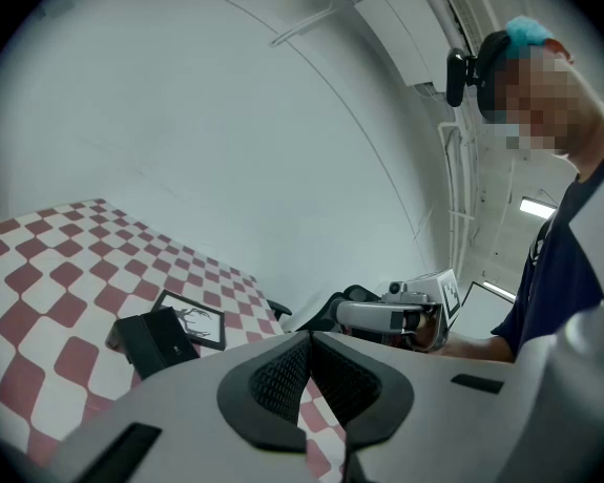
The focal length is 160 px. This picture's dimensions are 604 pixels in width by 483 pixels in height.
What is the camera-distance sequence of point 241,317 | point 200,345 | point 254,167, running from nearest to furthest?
point 200,345 < point 241,317 < point 254,167

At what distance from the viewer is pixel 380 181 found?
1.290m

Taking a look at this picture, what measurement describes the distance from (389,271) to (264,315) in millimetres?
1675

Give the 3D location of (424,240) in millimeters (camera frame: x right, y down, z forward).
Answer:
(1885, -31, 2061)

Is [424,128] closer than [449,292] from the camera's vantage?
No

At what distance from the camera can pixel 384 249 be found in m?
1.587

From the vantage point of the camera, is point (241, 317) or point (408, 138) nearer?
point (241, 317)

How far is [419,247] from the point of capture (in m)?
2.028

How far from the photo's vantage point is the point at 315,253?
115.9 centimetres

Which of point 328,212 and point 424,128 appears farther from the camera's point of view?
point 424,128

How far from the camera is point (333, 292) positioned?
1370 millimetres

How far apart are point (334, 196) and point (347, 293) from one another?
2.382ft

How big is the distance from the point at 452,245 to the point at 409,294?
3160 mm

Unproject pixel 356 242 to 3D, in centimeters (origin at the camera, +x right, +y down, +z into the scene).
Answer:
(47.6, 0.2, 133.7)

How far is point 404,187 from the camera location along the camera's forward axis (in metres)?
1.488

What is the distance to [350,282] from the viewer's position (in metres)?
1.447

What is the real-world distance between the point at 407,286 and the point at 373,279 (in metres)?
1.608

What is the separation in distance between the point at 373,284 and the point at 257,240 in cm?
138.7

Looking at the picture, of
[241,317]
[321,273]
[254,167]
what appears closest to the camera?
[241,317]

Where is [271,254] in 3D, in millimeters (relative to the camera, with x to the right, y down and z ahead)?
(-195, 83, 999)

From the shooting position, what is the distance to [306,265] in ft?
3.766

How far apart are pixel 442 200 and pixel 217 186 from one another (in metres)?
3.073

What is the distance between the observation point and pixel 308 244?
1107mm
